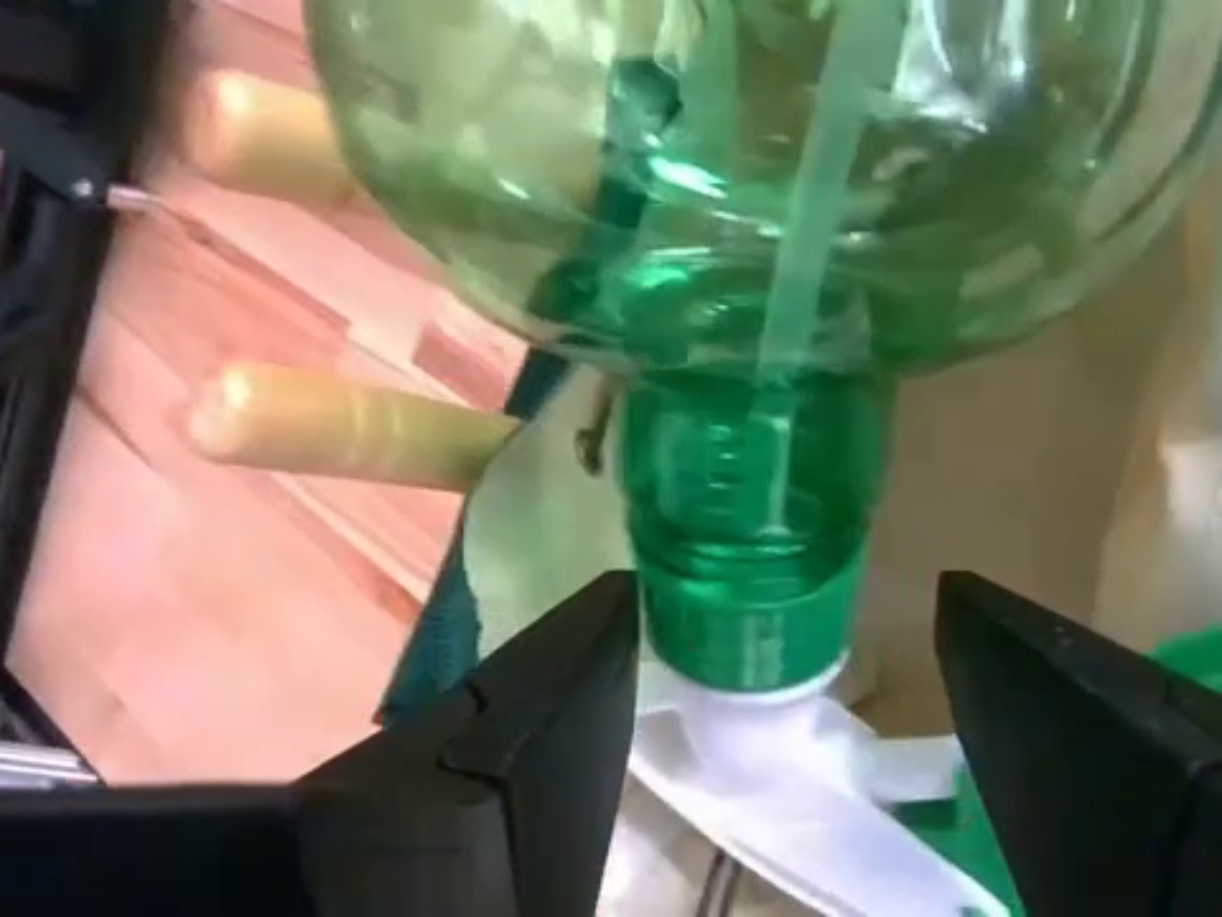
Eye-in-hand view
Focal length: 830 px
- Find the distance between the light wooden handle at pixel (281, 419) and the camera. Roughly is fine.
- 5 in
